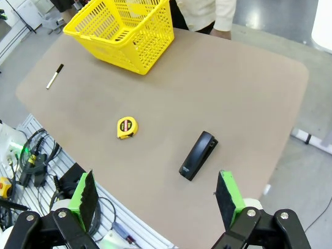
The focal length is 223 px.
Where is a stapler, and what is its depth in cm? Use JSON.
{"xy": [197, 154], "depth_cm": 48.7}
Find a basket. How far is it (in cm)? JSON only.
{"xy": [142, 47], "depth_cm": 63.9}
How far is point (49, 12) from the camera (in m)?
3.73
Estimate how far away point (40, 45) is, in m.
3.28
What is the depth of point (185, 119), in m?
0.60
